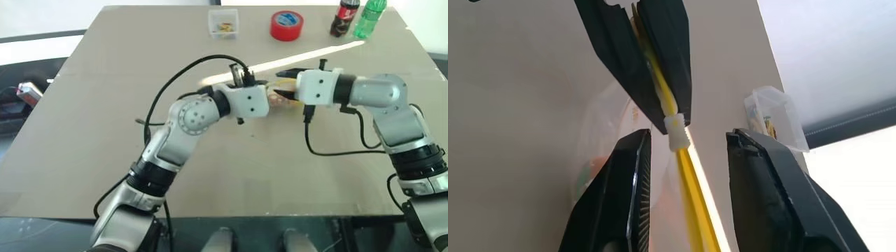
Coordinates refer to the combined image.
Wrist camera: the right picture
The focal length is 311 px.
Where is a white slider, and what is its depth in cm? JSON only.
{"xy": [674, 127], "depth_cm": 10.9}
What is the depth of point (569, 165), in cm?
21.8
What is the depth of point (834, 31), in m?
0.89
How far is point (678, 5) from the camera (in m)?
0.11
